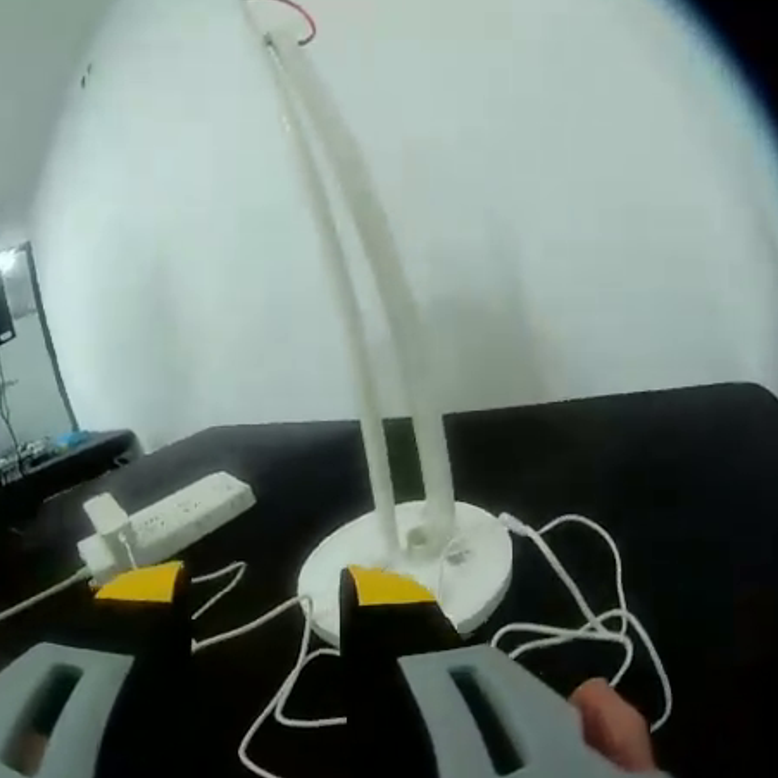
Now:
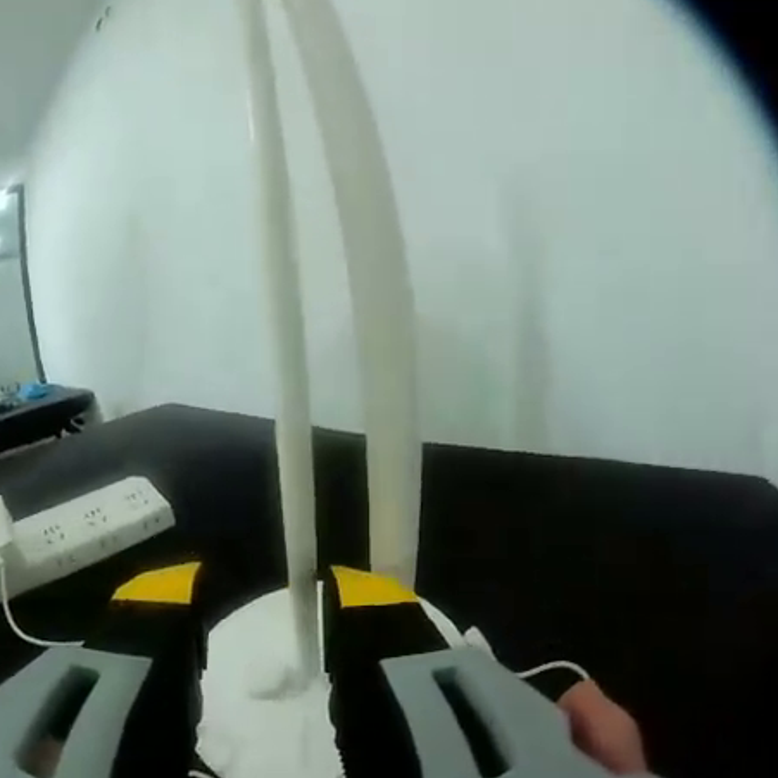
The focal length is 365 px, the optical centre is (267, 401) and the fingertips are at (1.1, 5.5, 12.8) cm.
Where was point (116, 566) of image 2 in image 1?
[213, 540]
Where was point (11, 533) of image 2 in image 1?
[126, 518]
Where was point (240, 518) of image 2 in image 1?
[309, 494]
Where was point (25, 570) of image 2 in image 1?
[135, 553]
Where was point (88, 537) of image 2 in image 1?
[185, 521]
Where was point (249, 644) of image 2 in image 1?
[347, 553]
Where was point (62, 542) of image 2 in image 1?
[164, 528]
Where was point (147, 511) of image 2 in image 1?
[232, 494]
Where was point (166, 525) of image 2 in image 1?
[249, 504]
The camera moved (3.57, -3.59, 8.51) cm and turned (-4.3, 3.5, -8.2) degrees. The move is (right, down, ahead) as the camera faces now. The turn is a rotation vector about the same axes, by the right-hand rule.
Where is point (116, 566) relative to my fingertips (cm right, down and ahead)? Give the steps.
Same point in image 1: (213, 540)
Lens distortion: too large to triangulate
Estimated depth ~ 27.0 cm
Right of the camera ~ -12.9 cm
Down from the camera ~ 14.1 cm
From the fingertips = (right, down, depth) - fingertips = (-12.9, 14.1, 27.0) - (1.1, 5.5, 12.8) = (-14.0, 8.6, 14.2) cm
Between the fingers? no
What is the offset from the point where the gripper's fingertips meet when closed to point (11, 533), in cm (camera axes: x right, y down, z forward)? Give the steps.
Same point in image 1: (126, 518)
Lens distortion: too large to triangulate
Estimated depth ~ 20.5 cm
Right of the camera ~ -18.7 cm
Down from the camera ~ 9.7 cm
From the fingertips = (right, down, depth) - fingertips = (-18.7, 9.7, 20.5) - (1.1, 5.5, 12.8) = (-19.8, 4.2, 7.7) cm
Between the fingers? no
